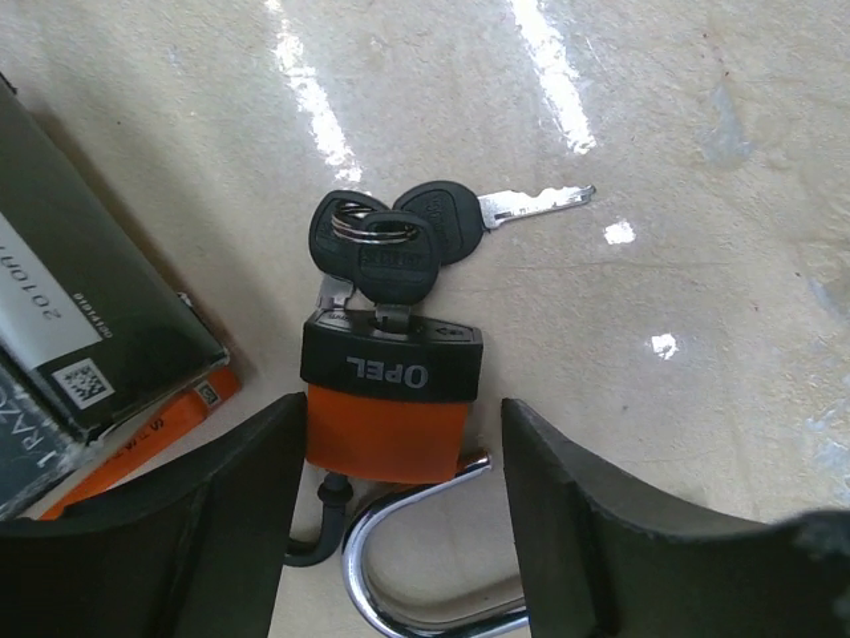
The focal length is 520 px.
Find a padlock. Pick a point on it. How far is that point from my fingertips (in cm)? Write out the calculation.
Where the fingertips would meet: pixel (404, 408), depth ≈ 14.8 cm
Padlock: pixel (391, 395), depth ≈ 12.6 cm
Forward = object depth − fingertip depth = 12.6 − 14.8 = -2.2 cm
Right of the fingertips ≈ -0.2 cm
Down from the fingertips ≈ -0.7 cm
Straight-line distance = √(forward² + right² + down²) = √((-2.2)² + (-0.2)² + (-0.7)²) = 2.3 cm
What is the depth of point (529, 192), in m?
0.14
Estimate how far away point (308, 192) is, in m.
0.14
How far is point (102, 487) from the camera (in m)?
0.14
